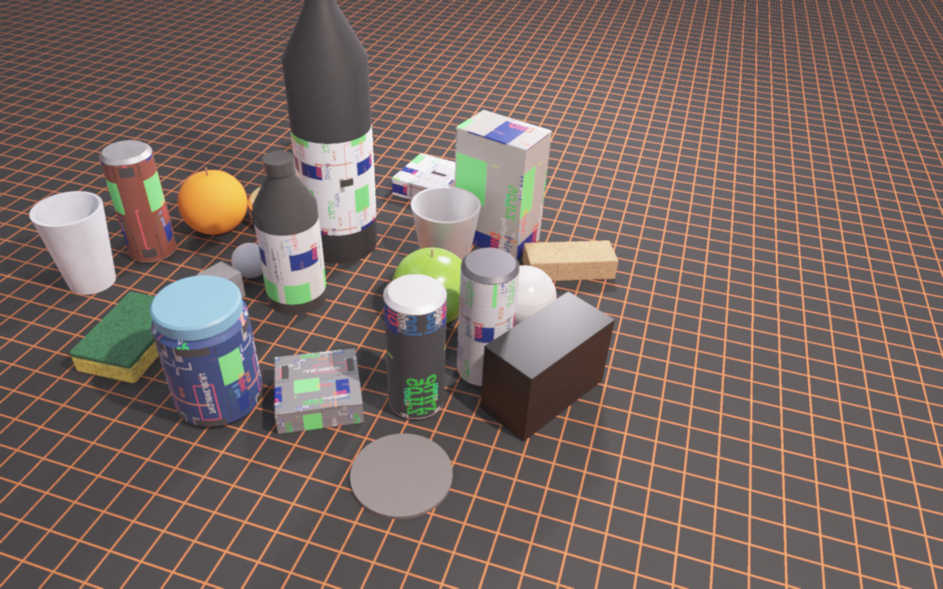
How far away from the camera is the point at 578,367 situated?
0.670 meters

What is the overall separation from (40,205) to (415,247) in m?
0.407

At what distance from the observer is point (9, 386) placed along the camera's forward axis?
0.692 m

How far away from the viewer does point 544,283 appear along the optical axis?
750 millimetres

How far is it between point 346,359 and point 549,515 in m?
0.239

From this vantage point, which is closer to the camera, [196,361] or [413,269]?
[196,361]

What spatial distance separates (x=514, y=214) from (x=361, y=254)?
0.188 m

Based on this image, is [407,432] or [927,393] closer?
[407,432]

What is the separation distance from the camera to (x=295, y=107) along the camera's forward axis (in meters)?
0.756

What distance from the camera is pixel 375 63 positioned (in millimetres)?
1360

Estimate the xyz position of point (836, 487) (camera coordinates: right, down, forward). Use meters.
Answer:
(0.317, 0.168, 0.636)

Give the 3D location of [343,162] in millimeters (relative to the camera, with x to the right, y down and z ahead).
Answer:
(-138, -142, 786)

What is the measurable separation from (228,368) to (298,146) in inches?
10.80

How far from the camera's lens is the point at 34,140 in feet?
3.524

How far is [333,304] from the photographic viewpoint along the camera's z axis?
805 mm

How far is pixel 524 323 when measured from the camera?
0.668 metres

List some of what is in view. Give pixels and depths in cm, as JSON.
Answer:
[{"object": "bottle", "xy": [289, 238], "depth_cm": 72.9}, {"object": "box", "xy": [317, 391], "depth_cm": 66.5}]

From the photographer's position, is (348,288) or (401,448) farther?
(348,288)
